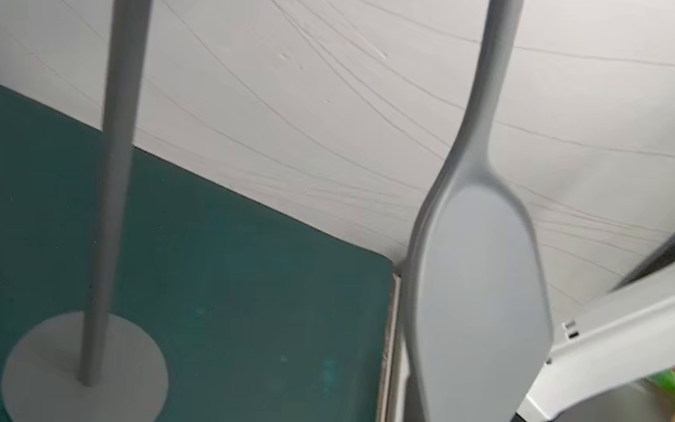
Operator: How far off is the surface at (462, 47) from the surface at (587, 275)? Use centimeters.
Robot: 34.6 cm
Operator: What is the distance between the camera and the surface at (587, 275)? Use centimeters.
Robot: 74.7 cm
Operator: From where the camera is, is the surface at (614, 151) the more distant one compared to the surface at (448, 183)?
Robot: Yes
Operator: Camera-to-surface at (53, 312) range? Use centimeters.
Robot: 47.8 cm
Operator: Of the surface at (385, 1) and the surface at (155, 325), which lies nearer to the camera?
Robot: The surface at (155, 325)
